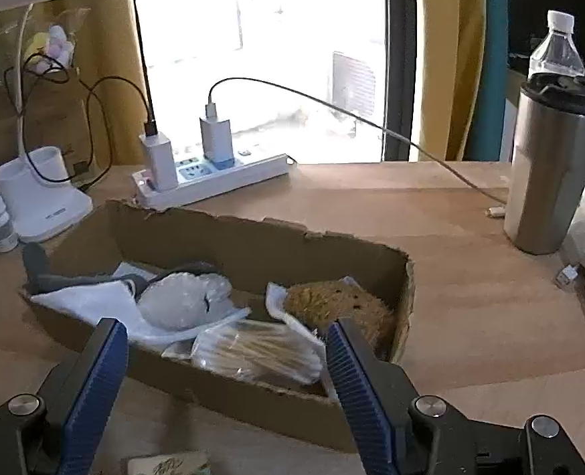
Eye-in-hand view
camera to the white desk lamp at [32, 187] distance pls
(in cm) 41.2cm
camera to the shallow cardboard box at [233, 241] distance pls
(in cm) 32.0cm
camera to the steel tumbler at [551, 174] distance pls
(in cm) 32.0cm
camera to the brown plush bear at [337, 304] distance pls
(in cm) 25.8cm
